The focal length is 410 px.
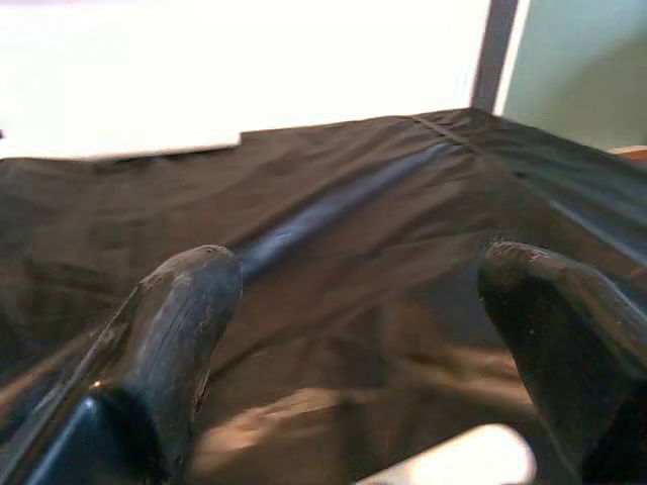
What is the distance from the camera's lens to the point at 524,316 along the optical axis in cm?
8.2

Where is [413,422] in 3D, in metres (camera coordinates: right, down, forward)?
(0.039, 0.082, 0.186)

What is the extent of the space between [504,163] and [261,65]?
393 mm

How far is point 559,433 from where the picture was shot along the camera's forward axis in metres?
0.074

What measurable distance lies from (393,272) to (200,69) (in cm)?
48.5

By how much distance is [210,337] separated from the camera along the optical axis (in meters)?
0.080

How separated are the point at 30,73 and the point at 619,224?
69.9 cm

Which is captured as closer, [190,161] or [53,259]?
[53,259]

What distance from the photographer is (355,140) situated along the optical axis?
575 mm

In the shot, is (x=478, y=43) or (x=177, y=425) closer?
(x=177, y=425)

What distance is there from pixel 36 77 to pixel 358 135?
44.0 centimetres

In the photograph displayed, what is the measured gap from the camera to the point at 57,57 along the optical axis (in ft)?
1.772

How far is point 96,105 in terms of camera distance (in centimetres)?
58.1

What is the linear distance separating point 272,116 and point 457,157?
0.321m

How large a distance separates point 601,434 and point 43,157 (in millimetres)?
532

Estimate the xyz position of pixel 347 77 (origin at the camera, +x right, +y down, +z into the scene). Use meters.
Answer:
(0.033, -0.282, 0.696)

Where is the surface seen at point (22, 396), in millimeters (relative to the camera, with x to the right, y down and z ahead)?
(-142, 72, 191)

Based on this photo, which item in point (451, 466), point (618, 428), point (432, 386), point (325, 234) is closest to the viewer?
point (618, 428)

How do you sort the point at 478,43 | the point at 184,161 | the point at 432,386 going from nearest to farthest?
the point at 432,386 < the point at 184,161 < the point at 478,43

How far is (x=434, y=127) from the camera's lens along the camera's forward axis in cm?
63.8

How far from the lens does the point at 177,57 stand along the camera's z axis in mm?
590

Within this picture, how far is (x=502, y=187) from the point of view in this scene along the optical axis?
1.385 feet

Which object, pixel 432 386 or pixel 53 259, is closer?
pixel 432 386
